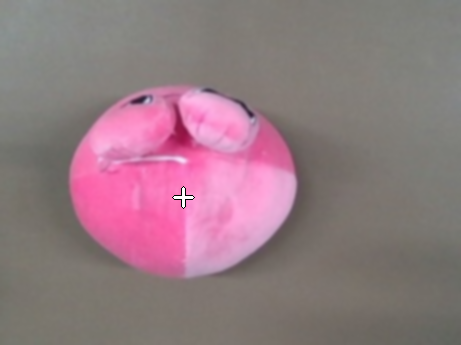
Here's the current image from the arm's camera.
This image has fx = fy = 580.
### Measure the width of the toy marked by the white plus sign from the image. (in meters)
0.156 m

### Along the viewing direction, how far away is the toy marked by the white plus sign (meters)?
0.405 m

